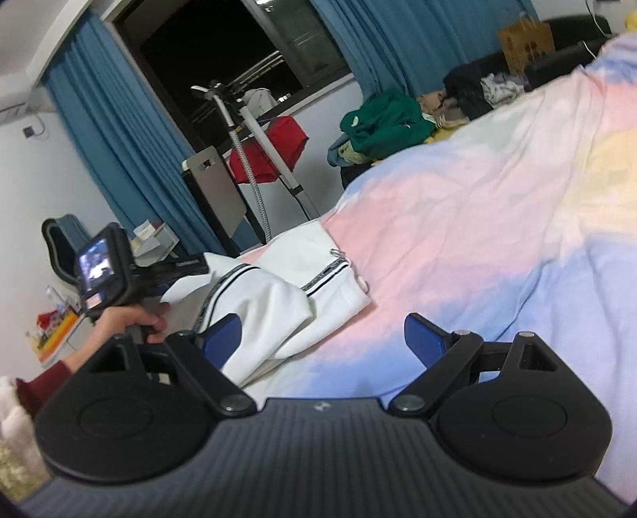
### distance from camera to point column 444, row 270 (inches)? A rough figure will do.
Close to 13in.

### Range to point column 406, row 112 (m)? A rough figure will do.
About 1.26m from the camera.

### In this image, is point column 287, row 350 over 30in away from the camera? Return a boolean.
false

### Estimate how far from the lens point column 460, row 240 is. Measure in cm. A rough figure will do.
34cm from the camera.

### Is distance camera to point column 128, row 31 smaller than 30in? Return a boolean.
false

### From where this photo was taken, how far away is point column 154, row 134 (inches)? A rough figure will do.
Point column 154, row 134 sits about 63in away.

